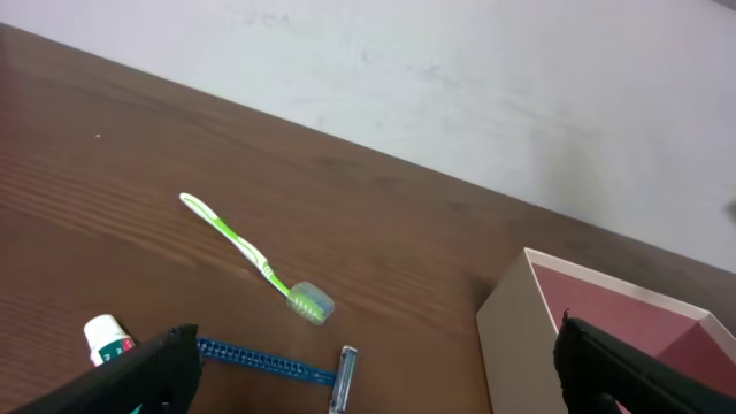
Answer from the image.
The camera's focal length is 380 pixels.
the green-and-white toothbrush ahead of fingertips along the gripper's pointing direction: 164 millimeters.
the green-and-white toothbrush left or right of hand: Left.
